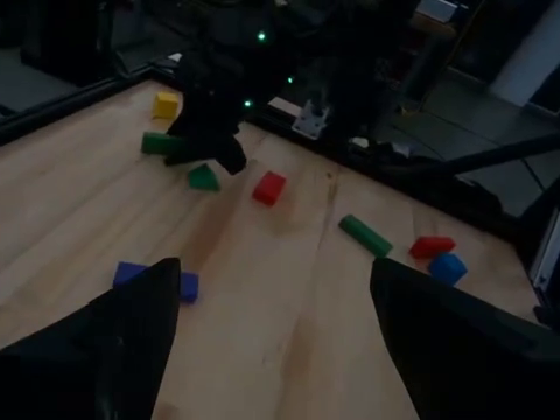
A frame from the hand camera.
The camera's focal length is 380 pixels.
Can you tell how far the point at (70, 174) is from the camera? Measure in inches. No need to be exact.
16 inches
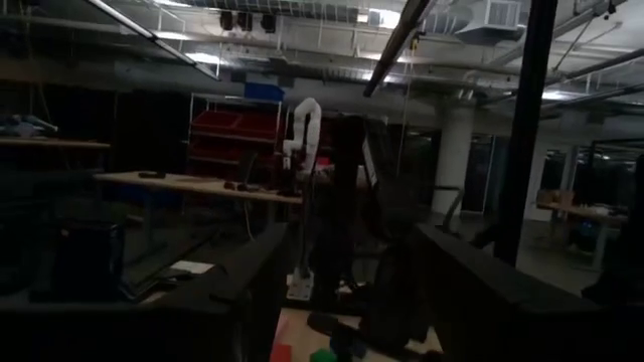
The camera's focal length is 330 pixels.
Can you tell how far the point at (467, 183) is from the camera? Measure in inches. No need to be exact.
196 inches
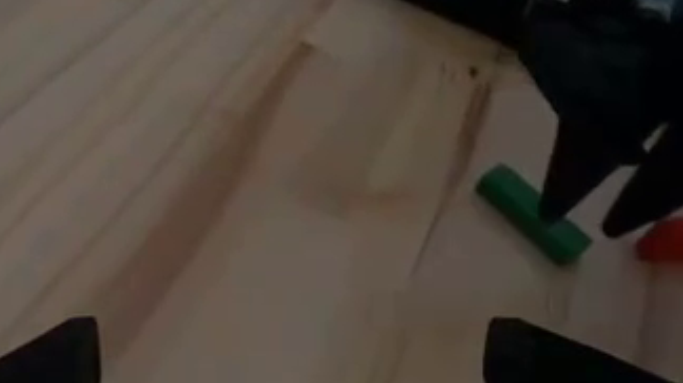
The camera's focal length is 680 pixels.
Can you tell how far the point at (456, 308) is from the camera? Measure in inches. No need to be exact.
16 inches
